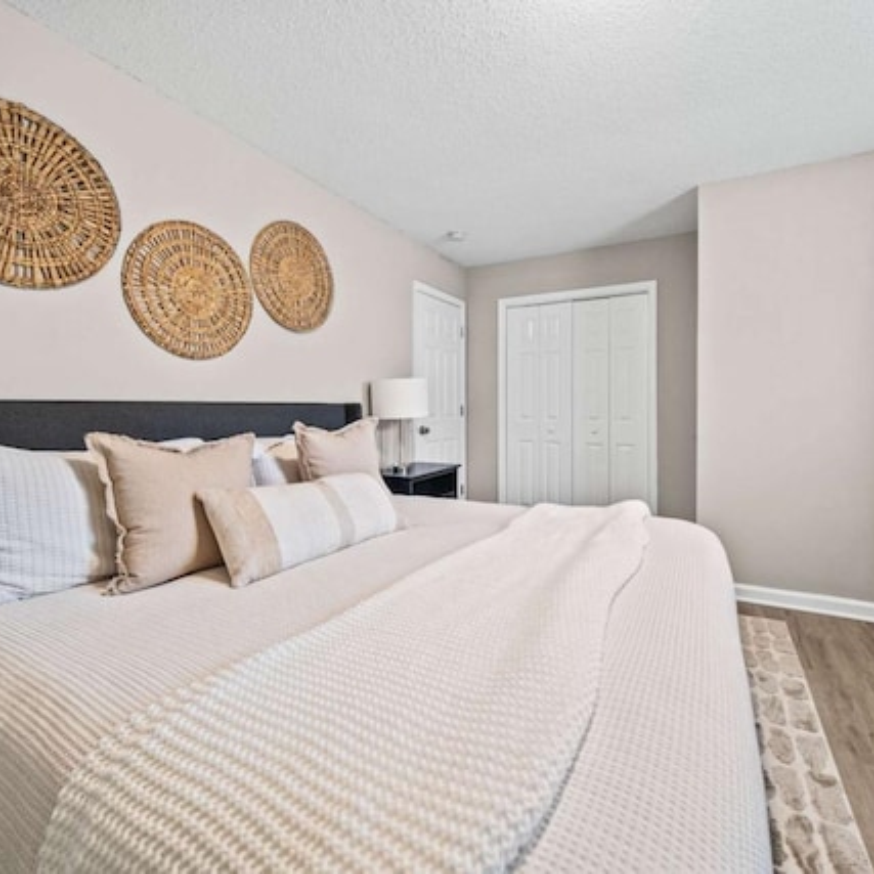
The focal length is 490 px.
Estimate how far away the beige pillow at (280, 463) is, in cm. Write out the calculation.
Endpoints: (278, 437), (278, 485)
True size: about 19.2 cm
Apparent size = 485 - 437 = 48 px
Depth = focal length * true size / apparent size = 490 * 19.2 / 48 = 196.0 cm
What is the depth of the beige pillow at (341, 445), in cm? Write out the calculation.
Endpoints: (296, 449), (379, 449)
True size: about 33.6 cm
Apparent size = 379 - 296 = 83 px
Depth = focal length * true size / apparent size = 490 * 33.6 / 83 = 198.4 cm
